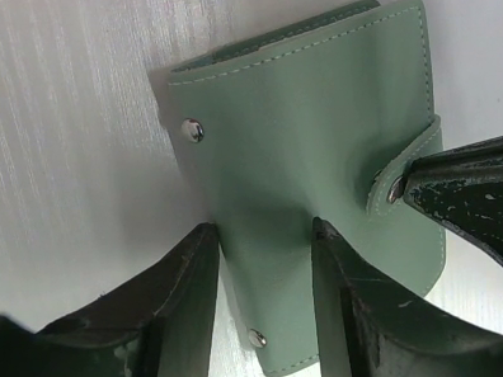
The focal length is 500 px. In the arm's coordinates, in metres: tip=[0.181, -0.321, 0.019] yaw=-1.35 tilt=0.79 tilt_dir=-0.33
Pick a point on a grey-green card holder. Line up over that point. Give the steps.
Grey-green card holder: at (304, 131)
Spot straight below the gripper: (262, 233)
Error right in the picture ≈ 0.009 m
Error up in the picture ≈ 0.031 m
Picture right, in the arm's axes = (cos(yaw), sin(yaw)) = (cos(-1.35), sin(-1.35)) = (0.219, -0.976)
Picture up, in the arm's axes = (-sin(yaw), cos(yaw)) = (0.976, 0.219)
Move = error right * picture right + error up * picture up = 0.009 * (0.219, -0.976) + 0.031 * (0.976, 0.219) = (0.032, -0.002) m
Target = tip + move = (0.181, -0.321) + (0.032, -0.002) = (0.213, -0.323) m
Length of the move = sqrt(0.032^2 + (-0.002)^2) = 0.032 m
Lined up already (within 0.02 m)? 0.032 >= 0.02, so no
